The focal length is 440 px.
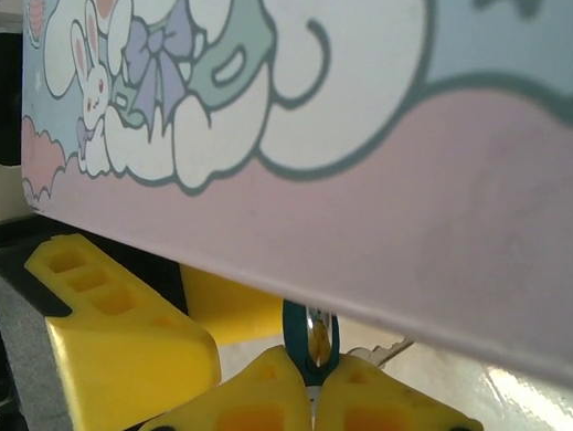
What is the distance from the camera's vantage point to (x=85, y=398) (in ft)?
0.340

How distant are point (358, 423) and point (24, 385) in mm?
99

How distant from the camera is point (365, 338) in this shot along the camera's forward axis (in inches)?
6.37

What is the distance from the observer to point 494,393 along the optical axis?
0.112 meters

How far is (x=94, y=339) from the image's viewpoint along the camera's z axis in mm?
101

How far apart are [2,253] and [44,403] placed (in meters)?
0.042

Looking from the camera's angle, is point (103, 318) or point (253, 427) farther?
point (103, 318)

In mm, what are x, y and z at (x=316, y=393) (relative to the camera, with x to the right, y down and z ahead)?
(5, 31, 76)

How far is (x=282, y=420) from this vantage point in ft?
0.220

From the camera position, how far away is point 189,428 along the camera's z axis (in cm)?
6.5

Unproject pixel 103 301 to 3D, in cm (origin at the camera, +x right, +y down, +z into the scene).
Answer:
(-4.6, 2.1, 11.1)

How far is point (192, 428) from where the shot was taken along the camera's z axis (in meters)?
0.065

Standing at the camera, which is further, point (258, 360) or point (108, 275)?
point (108, 275)

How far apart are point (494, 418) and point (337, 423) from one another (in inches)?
2.81

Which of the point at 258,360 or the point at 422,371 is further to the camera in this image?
the point at 422,371

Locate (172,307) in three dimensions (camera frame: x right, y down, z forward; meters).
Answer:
(-0.029, 0.023, 0.112)

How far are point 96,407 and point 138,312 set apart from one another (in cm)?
2.4

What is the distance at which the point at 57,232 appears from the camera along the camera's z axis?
147 mm

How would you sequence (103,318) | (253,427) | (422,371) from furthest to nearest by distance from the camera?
1. (422,371)
2. (103,318)
3. (253,427)

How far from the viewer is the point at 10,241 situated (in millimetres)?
141

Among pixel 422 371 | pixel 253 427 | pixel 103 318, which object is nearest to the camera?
pixel 253 427

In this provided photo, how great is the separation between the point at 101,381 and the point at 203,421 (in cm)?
4.9
